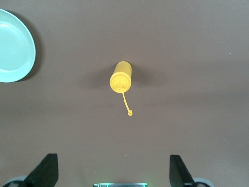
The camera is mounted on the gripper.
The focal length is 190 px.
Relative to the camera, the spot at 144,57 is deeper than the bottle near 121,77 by 12.4 cm.
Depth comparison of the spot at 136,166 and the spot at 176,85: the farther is the spot at 136,166.
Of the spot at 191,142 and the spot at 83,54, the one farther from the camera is the spot at 191,142.
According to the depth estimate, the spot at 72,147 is 65.3 cm from the camera.
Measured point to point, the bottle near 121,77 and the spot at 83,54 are 18.7 cm apart.
